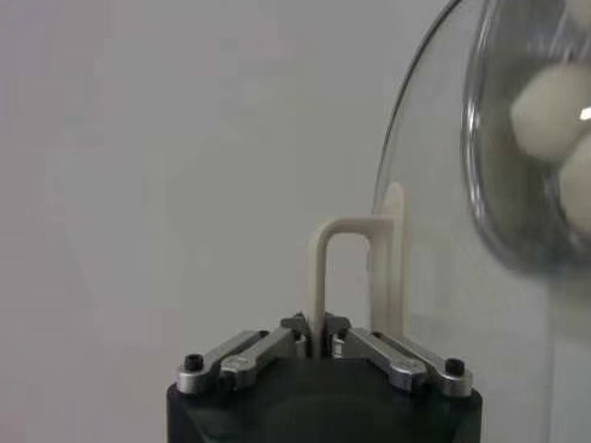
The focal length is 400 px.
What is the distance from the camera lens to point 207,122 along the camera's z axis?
0.569 meters

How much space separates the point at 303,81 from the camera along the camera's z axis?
1.838ft

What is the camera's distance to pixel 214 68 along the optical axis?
1.863ft

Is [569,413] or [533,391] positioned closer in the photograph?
[569,413]

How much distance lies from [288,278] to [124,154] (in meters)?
0.299

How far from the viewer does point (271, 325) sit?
1.816 feet

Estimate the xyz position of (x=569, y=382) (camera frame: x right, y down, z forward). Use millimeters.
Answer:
(349, 204, 495)

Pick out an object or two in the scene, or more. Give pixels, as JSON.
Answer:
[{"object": "glass", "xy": [441, 228]}, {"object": "handle", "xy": [320, 260]}]

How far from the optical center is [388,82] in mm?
555

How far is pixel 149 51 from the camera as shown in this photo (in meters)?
0.576

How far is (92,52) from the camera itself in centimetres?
58.7

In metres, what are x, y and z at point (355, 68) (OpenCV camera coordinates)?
(0.085, -0.216, 0.557)

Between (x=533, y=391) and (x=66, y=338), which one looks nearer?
(x=533, y=391)

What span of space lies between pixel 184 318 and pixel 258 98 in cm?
32.8

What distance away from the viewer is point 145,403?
0.557 m

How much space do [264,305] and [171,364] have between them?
15.7cm

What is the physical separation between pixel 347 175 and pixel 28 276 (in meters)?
0.491
